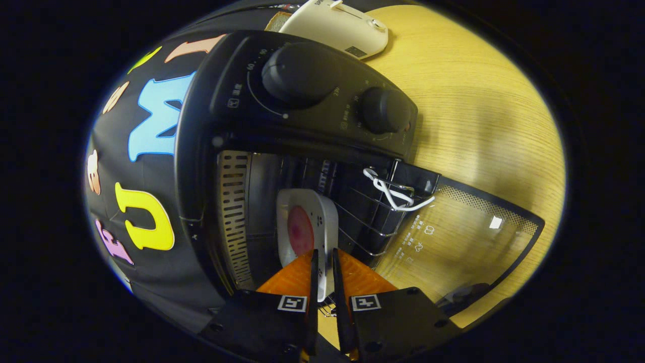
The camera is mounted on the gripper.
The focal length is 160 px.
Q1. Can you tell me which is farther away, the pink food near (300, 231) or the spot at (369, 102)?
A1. Between the pink food near (300, 231) and the spot at (369, 102), the one lying at greater depth is the pink food near (300, 231).

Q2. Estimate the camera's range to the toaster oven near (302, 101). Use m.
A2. The range from the camera to the toaster oven near (302, 101) is 0.065m.

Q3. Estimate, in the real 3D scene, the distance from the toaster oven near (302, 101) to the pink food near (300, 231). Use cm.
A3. Straight-line distance, the toaster oven near (302, 101) to the pink food near (300, 231): 16.6cm.

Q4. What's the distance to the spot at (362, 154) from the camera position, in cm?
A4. The z-distance from the camera to the spot at (362, 154) is 10.9cm.

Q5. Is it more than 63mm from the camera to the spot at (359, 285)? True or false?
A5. True.

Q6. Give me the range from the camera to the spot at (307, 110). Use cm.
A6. Looking through the camera, the spot at (307, 110) is about 7.3cm away.

